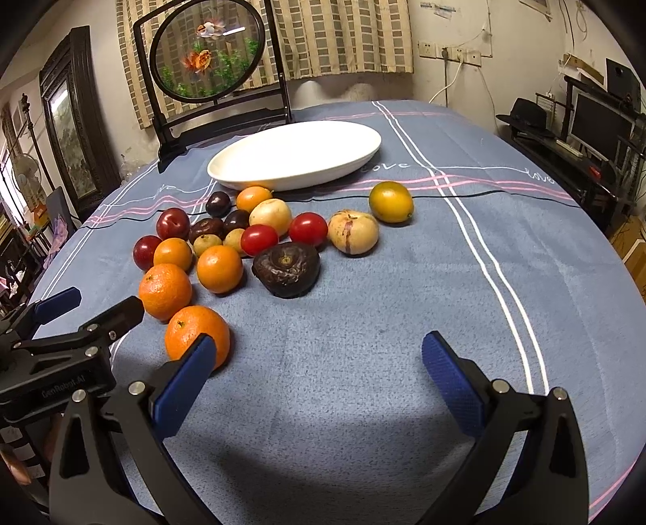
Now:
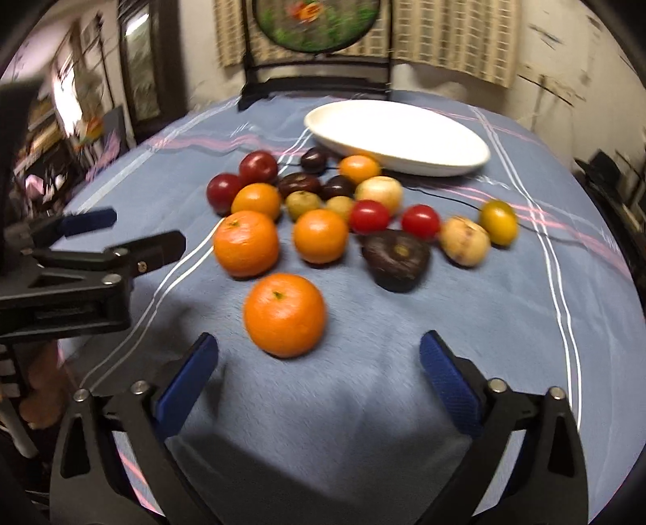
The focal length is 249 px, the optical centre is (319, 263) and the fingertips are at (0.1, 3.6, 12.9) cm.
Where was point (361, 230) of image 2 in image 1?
[251, 253]
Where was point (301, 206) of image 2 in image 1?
[203, 248]
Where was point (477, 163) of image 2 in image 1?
[367, 155]
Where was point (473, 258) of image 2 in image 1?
[360, 245]
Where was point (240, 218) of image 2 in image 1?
[153, 272]
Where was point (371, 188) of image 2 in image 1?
[258, 213]
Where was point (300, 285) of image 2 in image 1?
[197, 312]
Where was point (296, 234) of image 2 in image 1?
[198, 272]
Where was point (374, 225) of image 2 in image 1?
[262, 245]
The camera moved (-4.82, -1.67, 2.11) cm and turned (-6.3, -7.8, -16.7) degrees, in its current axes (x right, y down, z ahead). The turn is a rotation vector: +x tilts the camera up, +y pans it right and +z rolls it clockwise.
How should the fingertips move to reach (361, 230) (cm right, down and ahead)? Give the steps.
In image 1: (251, 253)
Lens distortion: small
Without the rotation = (251, 253) rotated by (6.3, 7.8, 16.7) degrees = (295, 212)
Shift in x = 295 - 361 = -66 px
Pixels from centre = 295 - 319 = -24 px
Depth = (focal length * move right - pixels from centre * move ahead) / shift = (249 * (-4.82) - (-24) * 2.11) / (-66) = (-1200.18 - (-50.64)) / (-66) = -1149.54 / (-66) = 17.4 cm
Right of the camera = (x - centre x) * depth / focal length = (361 - 319) * 17.4 / 249 = 2.9 cm
Down from the camera = (y - centre y) * depth / focal length = (230 - 263) * 17.4 / 249 = -2.3 cm
Offset = (right, down, depth) - fingertips = (2.9, -2.3, 17.4) - (0.1, 3.6, 12.9) = (2.8, -5.9, 4.5) cm
Between the fingers? no
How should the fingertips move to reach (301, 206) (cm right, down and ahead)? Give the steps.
In image 1: (203, 248)
Lens distortion: too large to triangulate
Estimated depth ~ 18.9 cm
Right of the camera = (x - centre x) * depth / focal length = (301 - 319) * 18.9 / 249 = -1.4 cm
Down from the camera = (y - centre y) * depth / focal length = (206 - 263) * 18.9 / 249 = -4.3 cm
Offset = (right, down, depth) - fingertips = (-1.4, -4.3, 18.9) - (0.1, 3.6, 12.9) = (-1.5, -7.9, 6.0) cm
Between the fingers? no
